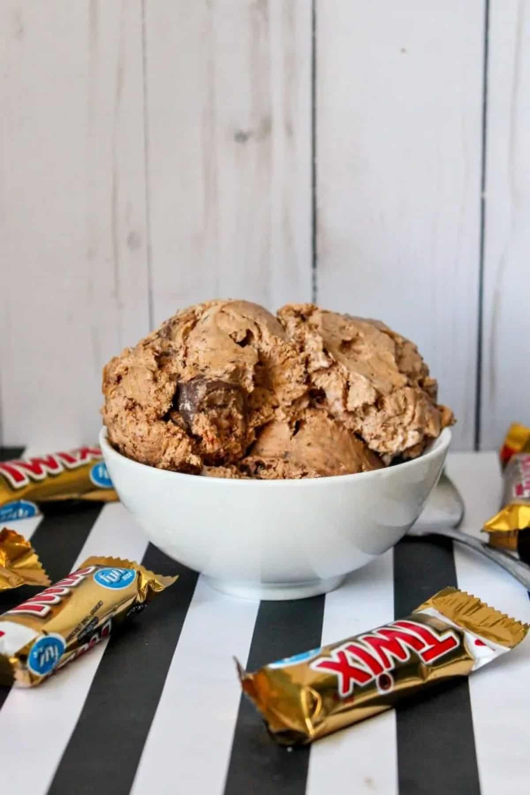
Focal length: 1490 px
Guess the length of the bowl rim at (280,482). -> Approximately 11.9 cm.
Before the grasp: does the gold candy wrapper at (379,666) fit within a 3.6 cm grip aperture? Yes or no? -> yes
distance from camera to the bowl foot base at (274,587)? -> Approximately 52.9 cm.
